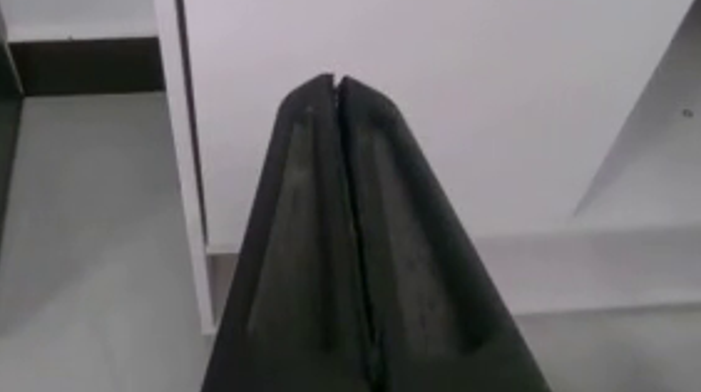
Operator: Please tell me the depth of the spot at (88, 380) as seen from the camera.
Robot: The distance from the camera to the spot at (88, 380) is 61.4 cm.
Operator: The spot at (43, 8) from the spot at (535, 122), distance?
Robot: distance from the spot at (43, 8) to the spot at (535, 122) is roughly 45.1 cm
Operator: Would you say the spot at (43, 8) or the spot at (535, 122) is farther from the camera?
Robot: Depth comparison of the spot at (43, 8) and the spot at (535, 122): the farther is the spot at (43, 8).
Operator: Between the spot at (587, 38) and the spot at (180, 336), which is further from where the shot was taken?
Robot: Checking the spot at (180, 336) against the spot at (587, 38), the farther from the camera turns out to be the spot at (180, 336).
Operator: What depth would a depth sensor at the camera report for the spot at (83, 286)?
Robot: The spot at (83, 286) lies at roughly 65.6 cm from the camera.
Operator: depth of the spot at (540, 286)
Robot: The spot at (540, 286) has a depth from the camera of 67.4 cm.
